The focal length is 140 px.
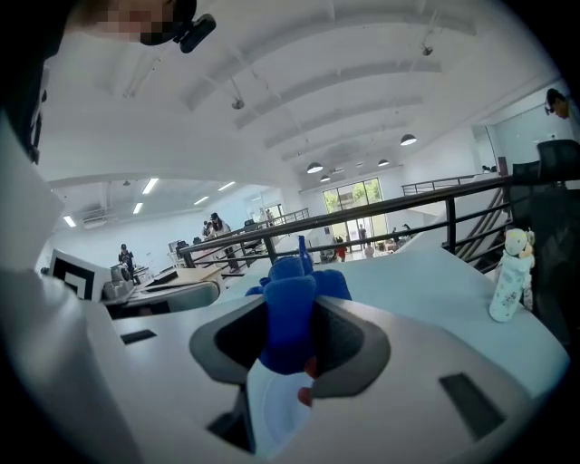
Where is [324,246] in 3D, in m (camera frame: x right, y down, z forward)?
(0.246, 0.153, 0.965)

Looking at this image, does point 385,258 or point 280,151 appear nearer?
point 385,258

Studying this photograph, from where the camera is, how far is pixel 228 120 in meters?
2.599

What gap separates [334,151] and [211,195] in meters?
5.671

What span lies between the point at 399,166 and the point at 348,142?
271.2cm

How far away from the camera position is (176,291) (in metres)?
0.100

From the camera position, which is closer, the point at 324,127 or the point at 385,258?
the point at 385,258

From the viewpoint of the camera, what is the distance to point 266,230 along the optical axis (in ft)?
3.496

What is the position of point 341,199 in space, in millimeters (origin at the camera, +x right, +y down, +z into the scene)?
(2360, -1229, 6119)

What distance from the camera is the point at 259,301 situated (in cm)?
8.2

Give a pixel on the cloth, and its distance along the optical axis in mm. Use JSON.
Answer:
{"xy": [291, 308], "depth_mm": 83}

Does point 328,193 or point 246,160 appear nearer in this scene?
point 246,160

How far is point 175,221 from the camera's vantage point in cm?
462.9

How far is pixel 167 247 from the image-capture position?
13.699 feet

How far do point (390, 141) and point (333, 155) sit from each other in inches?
98.17

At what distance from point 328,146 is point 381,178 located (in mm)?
2826

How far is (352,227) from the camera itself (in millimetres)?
6536

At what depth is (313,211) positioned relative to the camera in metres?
6.573
